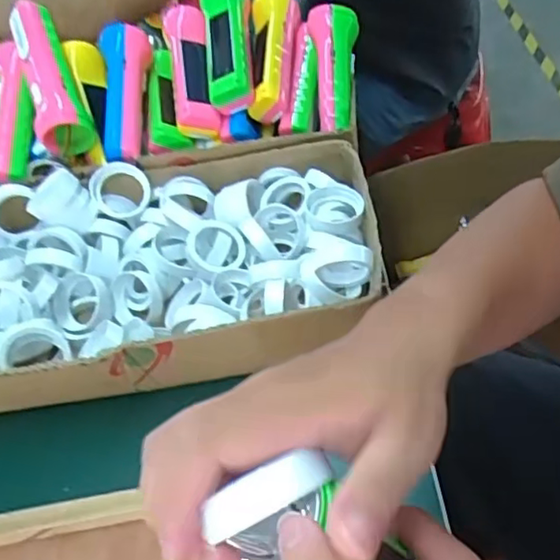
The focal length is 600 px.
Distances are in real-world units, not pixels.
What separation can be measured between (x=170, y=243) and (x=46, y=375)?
17.8 centimetres

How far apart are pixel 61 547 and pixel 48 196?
0.325 metres

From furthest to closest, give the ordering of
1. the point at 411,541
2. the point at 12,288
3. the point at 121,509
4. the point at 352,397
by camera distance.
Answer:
the point at 12,288, the point at 121,509, the point at 411,541, the point at 352,397

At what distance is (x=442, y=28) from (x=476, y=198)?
310 mm

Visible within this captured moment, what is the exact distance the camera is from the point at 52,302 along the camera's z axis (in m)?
0.586

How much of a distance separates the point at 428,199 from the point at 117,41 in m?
0.652

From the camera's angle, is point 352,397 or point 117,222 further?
point 117,222

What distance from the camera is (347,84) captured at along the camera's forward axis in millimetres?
639

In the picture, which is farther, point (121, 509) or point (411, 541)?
point (121, 509)

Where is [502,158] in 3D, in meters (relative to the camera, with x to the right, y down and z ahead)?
(0.409, -0.222, 1.064)

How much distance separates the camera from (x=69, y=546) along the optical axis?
17.70 inches

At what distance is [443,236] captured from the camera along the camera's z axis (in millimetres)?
1232

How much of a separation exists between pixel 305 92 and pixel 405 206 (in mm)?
557

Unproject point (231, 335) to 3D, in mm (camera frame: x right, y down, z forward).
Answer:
(-35, 44, 471)

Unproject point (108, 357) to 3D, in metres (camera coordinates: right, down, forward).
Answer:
(-0.126, 0.061, 0.477)

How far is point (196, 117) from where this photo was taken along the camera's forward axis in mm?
633

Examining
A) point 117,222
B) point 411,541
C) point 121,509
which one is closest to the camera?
point 411,541

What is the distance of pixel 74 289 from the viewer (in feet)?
1.992

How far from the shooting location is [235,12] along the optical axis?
0.657 metres

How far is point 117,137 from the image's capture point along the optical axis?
63.7 centimetres

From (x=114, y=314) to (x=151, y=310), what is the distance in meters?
0.040

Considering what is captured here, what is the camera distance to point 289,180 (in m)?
0.594

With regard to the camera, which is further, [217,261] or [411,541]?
[217,261]
